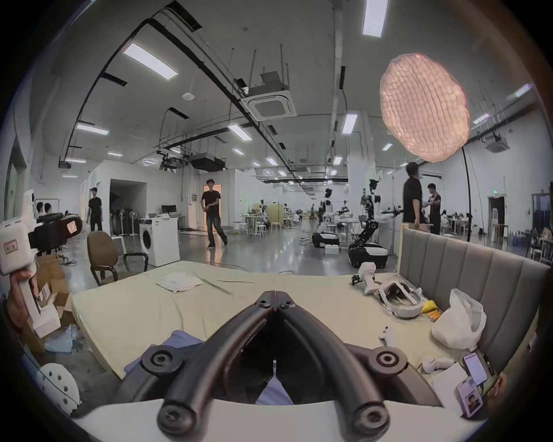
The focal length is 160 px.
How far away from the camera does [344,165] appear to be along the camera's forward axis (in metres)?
7.439

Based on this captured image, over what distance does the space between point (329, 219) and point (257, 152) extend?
18.962 feet

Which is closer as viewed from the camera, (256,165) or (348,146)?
(348,146)

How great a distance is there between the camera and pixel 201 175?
300.65 inches

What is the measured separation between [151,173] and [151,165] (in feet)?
2.348

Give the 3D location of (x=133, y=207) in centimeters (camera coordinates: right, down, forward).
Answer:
(-663.1, -65.9, 567.0)

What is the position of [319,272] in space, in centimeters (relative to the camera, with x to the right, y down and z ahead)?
(68.8, 81.2, 247.5)

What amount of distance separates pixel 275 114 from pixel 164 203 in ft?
20.785

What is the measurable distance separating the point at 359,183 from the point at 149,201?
8778mm

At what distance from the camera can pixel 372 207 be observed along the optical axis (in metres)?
2.429

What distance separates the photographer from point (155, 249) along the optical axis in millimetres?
2262

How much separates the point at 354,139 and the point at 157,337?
286.95 inches

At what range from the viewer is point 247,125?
455.2 centimetres

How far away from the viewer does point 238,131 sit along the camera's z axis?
4340 millimetres

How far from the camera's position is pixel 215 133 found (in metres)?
4.886

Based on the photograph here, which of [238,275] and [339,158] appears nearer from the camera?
[238,275]

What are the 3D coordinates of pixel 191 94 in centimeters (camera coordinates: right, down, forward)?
(-168.1, -248.4, 228.3)

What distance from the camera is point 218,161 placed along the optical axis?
7025mm

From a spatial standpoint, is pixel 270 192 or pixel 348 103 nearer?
pixel 348 103

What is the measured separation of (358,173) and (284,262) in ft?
15.401

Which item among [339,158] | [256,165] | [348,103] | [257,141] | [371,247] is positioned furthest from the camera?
[256,165]

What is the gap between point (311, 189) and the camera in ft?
26.203

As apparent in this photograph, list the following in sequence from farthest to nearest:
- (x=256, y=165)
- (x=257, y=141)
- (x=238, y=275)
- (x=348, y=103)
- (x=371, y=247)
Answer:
(x=256, y=165) → (x=257, y=141) → (x=348, y=103) → (x=371, y=247) → (x=238, y=275)
